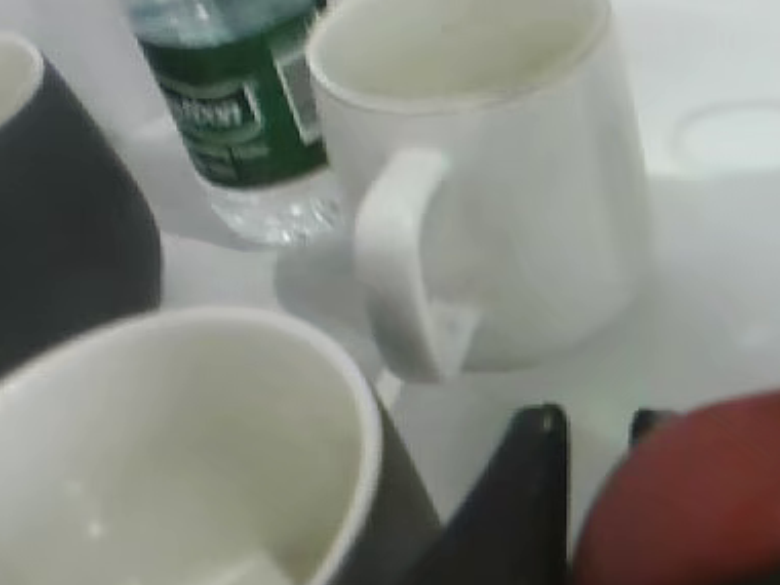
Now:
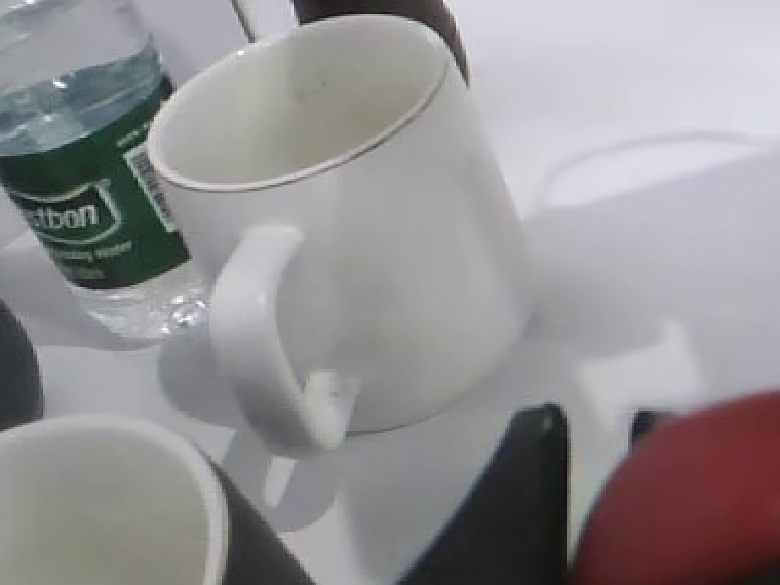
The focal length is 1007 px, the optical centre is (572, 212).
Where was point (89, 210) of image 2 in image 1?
[234, 110]
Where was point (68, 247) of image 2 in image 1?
[207, 142]
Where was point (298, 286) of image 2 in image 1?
[438, 214]
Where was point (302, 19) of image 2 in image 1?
out of view
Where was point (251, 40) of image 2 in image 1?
out of view
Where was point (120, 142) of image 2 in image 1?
[273, 48]
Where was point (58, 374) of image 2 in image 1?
[178, 263]
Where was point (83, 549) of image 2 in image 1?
[217, 438]
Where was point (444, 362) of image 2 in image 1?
[561, 310]
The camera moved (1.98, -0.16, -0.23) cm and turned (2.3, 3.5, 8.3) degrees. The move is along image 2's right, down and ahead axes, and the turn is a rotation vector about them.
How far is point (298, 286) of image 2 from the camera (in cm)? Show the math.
Match in image 1: (438, 214)
Lens distortion: small
Corrected for the turn = (438, 214) rotated by (-2.3, -3.5, -8.3) degrees = (379, 279)
Parallax in x = 379 - 298 = 81 px
Pixels from centre = 379 - 572 = -193 px
Depth = (focal length * move right - pixels from centre * move ahead) / parallax = (1007 * 1.98 - (-193) * (-0.23)) / 81 = (1993.86 - 44.39) / 81 = 1949.47 / 81 = 24.1 cm
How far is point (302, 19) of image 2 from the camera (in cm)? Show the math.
Match in image 1: out of view, so can't triangulate
Depth by eye ~ 38.7 cm
